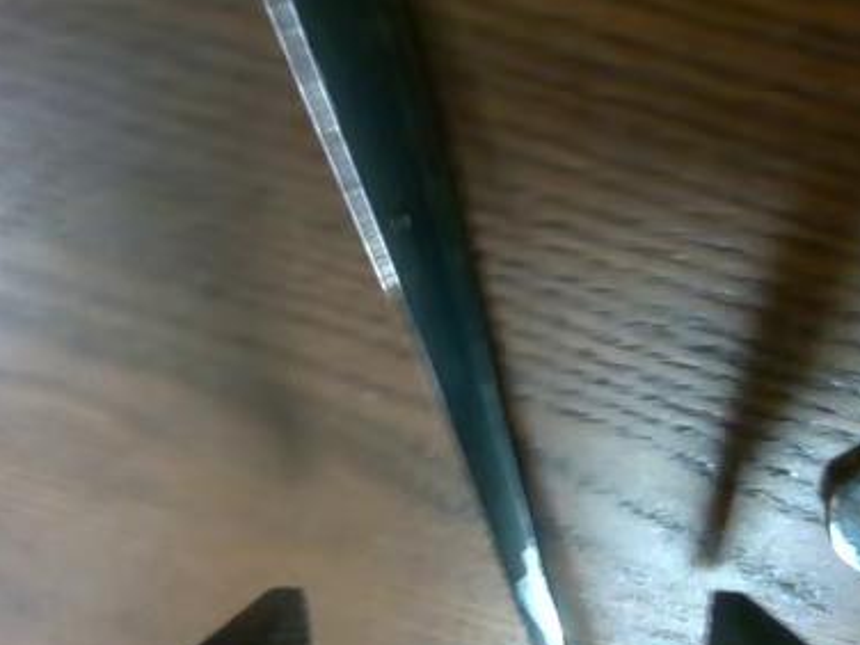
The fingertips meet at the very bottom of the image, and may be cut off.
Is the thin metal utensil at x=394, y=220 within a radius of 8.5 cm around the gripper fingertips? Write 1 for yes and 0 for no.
1
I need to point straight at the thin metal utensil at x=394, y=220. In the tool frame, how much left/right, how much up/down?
left by 1.1 cm, up by 5.0 cm
